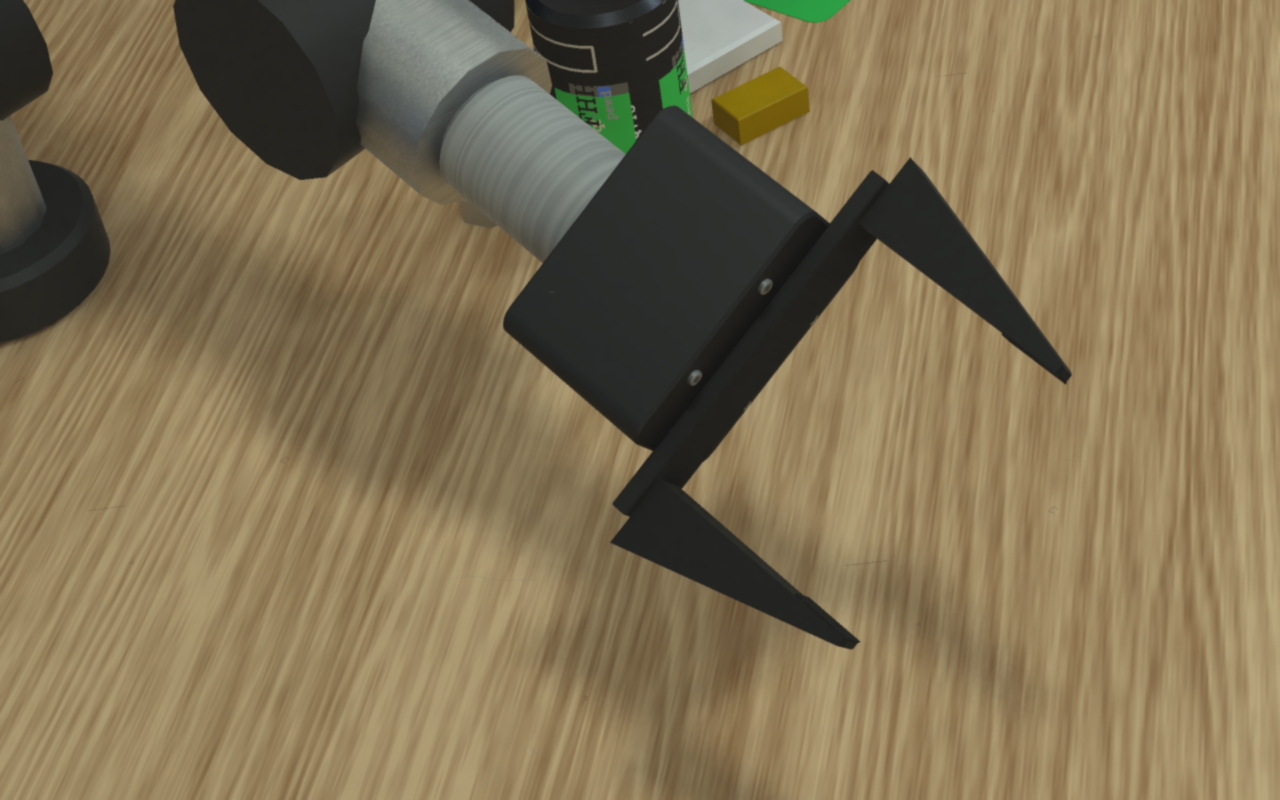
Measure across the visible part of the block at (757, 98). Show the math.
True size ≈ 2.6 cm
Edges: (749, 81), (772, 129)
Apparent size = sqrt((772 - 749)^2 + (129 - 81)^2) = 53 px
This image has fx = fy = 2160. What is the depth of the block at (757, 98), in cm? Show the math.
Distance from the camera = focal length * true size / apparent size = 2160 * 2.6 / 53 = 106.0 cm
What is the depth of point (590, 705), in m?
0.804
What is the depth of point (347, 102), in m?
0.697
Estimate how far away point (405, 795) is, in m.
0.784
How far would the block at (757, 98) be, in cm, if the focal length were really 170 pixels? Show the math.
Distance from the camera = focal length * true size / apparent size = 170 * 2.6 / 53 = 8.3 cm
